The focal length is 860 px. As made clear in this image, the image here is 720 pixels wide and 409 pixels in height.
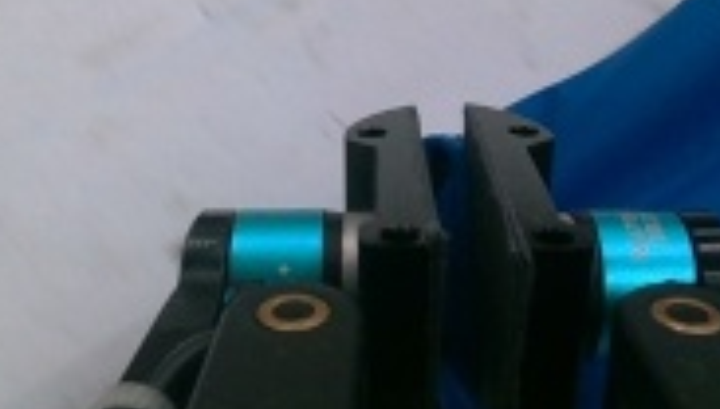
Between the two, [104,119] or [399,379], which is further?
[104,119]

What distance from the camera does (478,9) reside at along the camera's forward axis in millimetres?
193

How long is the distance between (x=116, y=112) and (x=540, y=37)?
0.309ft

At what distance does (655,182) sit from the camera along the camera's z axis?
174 millimetres

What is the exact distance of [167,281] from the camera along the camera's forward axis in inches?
5.86

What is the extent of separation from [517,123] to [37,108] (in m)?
0.095

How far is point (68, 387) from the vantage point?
0.451 ft

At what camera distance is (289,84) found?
175 millimetres

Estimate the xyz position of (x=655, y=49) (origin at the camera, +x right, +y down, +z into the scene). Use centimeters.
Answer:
(6.2, -3.3, 17.8)

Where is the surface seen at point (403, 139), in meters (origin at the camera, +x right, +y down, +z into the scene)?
(0.006, -0.009, 0.113)

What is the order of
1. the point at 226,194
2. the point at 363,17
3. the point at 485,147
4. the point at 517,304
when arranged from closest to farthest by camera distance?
the point at 517,304
the point at 485,147
the point at 226,194
the point at 363,17

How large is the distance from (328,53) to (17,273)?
7.6 cm

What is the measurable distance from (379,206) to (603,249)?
0.024 meters

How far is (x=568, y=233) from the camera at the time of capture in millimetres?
88

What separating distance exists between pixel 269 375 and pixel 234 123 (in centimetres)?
10.7

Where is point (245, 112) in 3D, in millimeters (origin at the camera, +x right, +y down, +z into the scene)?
(-23, -19, 170)

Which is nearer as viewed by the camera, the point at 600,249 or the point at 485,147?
the point at 600,249

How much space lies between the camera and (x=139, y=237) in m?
0.153

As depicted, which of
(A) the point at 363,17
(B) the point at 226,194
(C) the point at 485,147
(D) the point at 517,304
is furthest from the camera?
(A) the point at 363,17

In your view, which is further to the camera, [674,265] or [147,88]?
[147,88]

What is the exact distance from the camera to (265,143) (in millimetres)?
166

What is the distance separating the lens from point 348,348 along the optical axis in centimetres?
7.0
